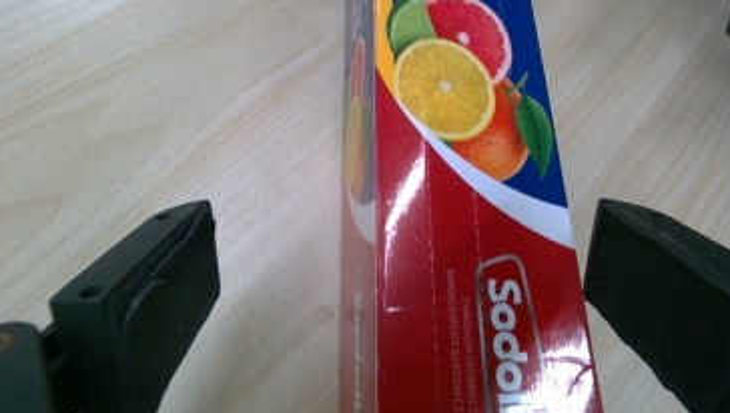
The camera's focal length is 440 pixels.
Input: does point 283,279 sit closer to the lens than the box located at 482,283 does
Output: nope
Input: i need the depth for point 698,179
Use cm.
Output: 19.1
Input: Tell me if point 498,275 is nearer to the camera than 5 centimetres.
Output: nope
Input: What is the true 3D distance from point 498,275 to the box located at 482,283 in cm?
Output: 0.5
